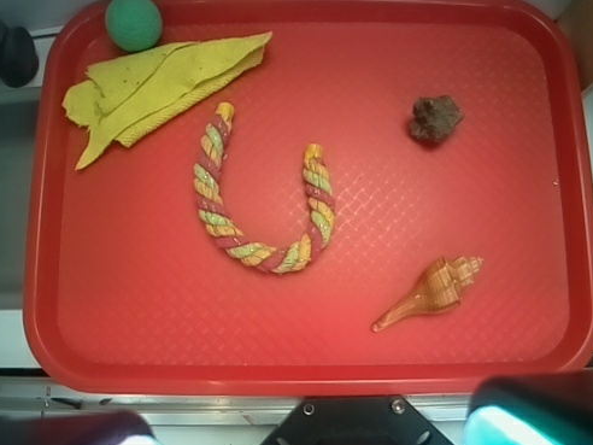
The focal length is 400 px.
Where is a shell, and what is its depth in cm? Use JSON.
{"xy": [433, 291], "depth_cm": 26.0}
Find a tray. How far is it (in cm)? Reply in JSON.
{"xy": [317, 372], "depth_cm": 27.0}
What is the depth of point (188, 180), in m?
0.285
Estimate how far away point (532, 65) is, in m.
0.299
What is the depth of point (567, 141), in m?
0.286
